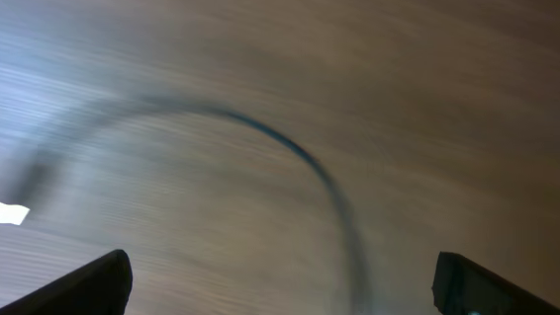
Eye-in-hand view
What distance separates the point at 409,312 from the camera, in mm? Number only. 224
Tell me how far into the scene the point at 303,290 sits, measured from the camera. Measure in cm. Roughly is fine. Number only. 22
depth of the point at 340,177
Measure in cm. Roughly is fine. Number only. 22
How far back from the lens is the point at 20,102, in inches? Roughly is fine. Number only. 8
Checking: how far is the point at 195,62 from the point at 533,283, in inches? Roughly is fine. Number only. 11
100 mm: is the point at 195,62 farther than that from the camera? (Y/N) Y.
